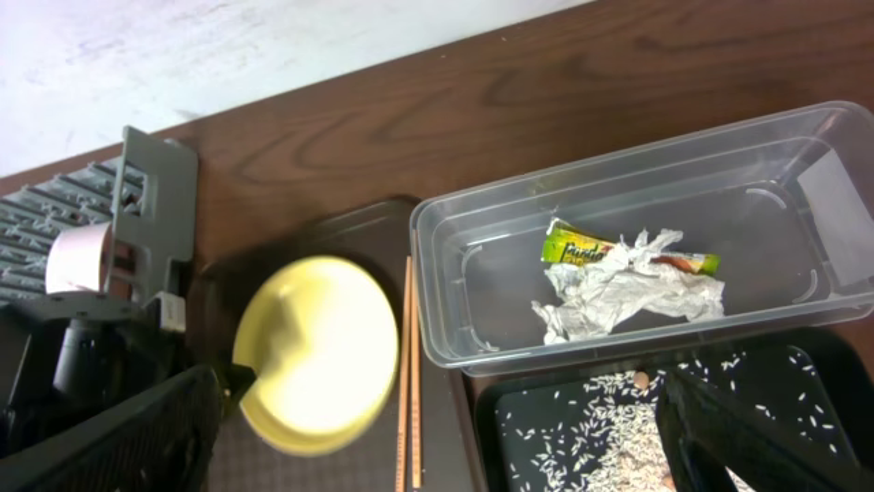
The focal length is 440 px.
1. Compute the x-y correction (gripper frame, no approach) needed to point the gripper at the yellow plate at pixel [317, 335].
It's 121 millimeters to the left and 204 millimeters down.
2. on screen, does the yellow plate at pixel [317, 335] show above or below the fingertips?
The yellow plate at pixel [317, 335] appears above the fingertips in the photo.
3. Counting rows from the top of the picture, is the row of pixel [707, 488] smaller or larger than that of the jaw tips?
The row number is larger for pixel [707, 488].
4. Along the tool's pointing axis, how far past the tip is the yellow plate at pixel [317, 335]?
304 millimeters more.
